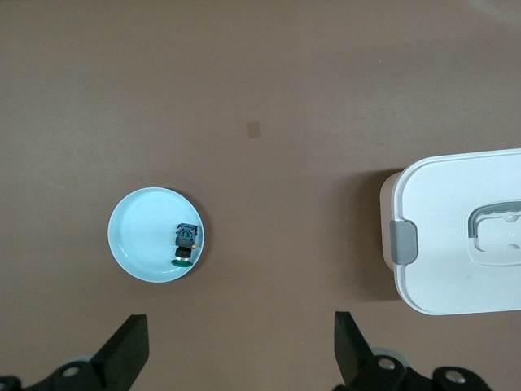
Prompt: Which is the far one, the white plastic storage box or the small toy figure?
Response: the small toy figure

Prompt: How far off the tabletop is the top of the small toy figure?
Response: approx. 1.2 inches

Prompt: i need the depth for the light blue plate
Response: approx. 24.2 inches

